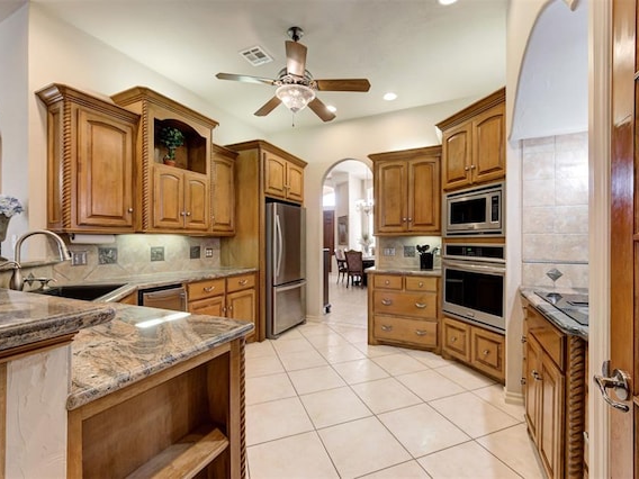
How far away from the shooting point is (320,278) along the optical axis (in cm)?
470

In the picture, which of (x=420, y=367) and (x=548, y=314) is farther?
(x=420, y=367)

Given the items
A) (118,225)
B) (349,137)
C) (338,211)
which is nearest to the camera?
(118,225)

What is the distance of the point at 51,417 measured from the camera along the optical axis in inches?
22.4

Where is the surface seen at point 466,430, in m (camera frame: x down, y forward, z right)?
(1.24, 2.00, 0.96)

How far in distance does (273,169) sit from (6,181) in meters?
2.48

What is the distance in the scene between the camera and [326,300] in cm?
539

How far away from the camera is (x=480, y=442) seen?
1.88m

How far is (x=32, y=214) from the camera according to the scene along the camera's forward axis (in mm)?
2408

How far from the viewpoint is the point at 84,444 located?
0.75 metres

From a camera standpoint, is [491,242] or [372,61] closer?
[491,242]

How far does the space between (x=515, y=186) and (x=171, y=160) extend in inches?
124

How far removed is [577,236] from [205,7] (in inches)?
128

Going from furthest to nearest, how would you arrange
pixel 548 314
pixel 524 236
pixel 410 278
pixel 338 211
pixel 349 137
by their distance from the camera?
pixel 338 211 → pixel 349 137 → pixel 410 278 → pixel 524 236 → pixel 548 314

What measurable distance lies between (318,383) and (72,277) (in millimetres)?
2246

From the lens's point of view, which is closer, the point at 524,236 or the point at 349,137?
the point at 524,236

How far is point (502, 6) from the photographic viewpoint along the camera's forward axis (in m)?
2.36

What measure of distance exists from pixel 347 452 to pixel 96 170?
9.08 ft

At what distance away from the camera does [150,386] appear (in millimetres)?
799

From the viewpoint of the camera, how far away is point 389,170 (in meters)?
3.77

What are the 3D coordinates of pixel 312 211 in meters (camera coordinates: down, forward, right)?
(-0.43, 4.80, -0.11)

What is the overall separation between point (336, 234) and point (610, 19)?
9726mm

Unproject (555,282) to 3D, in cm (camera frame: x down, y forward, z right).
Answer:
(31, 217, 167)
